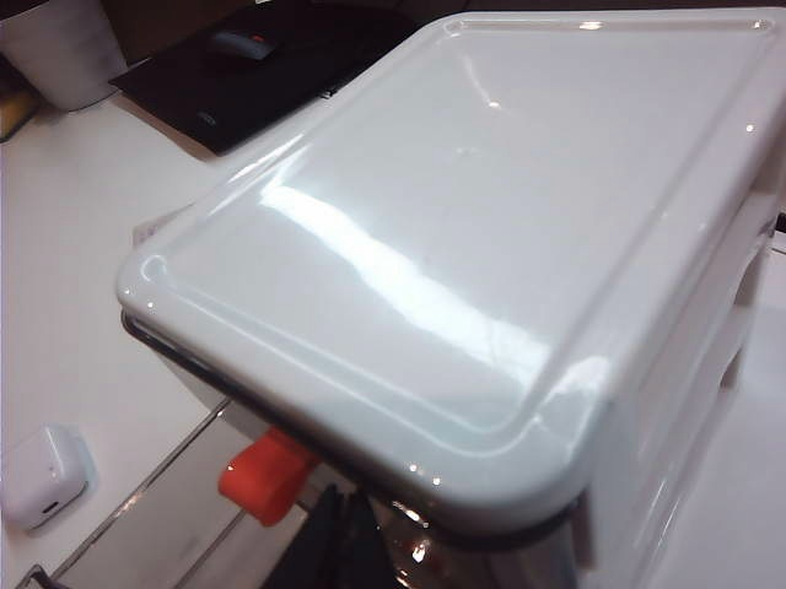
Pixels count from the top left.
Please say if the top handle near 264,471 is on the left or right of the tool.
left

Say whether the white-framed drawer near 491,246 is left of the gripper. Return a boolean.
false

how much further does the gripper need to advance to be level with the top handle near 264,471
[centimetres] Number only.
2.0

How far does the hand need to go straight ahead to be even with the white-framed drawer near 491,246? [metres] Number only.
0.045

